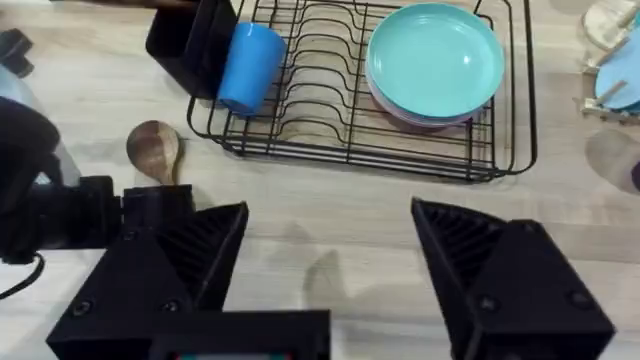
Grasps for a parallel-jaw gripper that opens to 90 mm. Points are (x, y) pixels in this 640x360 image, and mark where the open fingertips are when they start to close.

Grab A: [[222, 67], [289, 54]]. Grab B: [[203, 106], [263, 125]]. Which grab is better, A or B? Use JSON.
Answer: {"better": "A", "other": "slips"}

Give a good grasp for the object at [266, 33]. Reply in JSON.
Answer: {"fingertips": [[220, 65], [278, 79]]}

